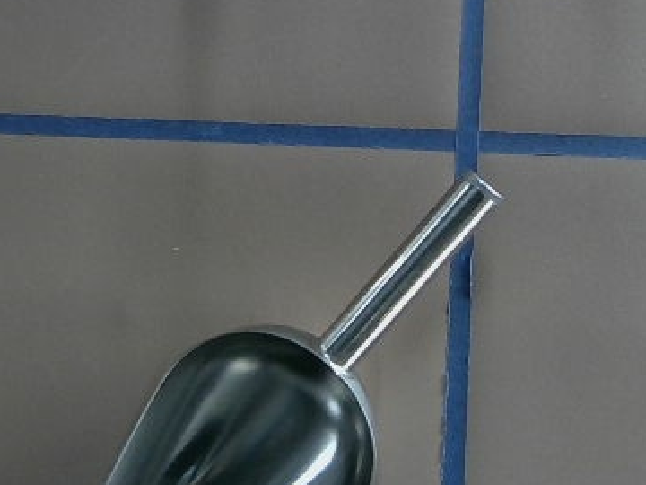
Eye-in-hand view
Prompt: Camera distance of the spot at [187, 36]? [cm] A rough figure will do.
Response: approximately 39 cm

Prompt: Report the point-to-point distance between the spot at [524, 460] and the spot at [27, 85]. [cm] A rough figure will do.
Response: approximately 29 cm

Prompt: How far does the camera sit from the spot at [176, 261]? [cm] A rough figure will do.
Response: approximately 40 cm

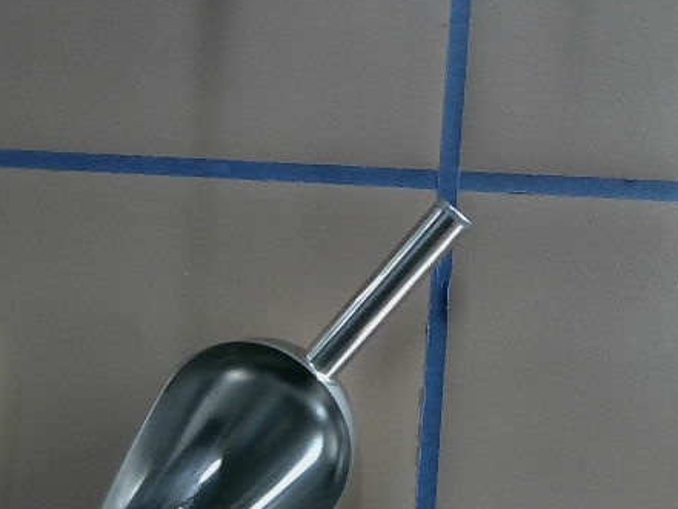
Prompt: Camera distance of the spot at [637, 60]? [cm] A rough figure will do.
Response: approximately 35 cm

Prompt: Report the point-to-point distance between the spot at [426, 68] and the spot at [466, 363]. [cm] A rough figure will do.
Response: approximately 15 cm

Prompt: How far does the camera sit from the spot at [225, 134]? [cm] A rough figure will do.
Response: approximately 38 cm

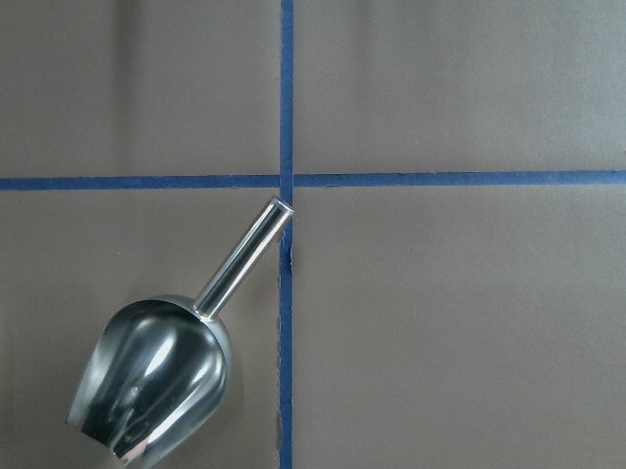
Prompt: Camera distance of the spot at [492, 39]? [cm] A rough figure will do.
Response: approximately 35 cm

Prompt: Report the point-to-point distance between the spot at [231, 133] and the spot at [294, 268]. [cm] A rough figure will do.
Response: approximately 12 cm

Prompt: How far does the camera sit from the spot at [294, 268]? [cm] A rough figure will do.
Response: approximately 35 cm

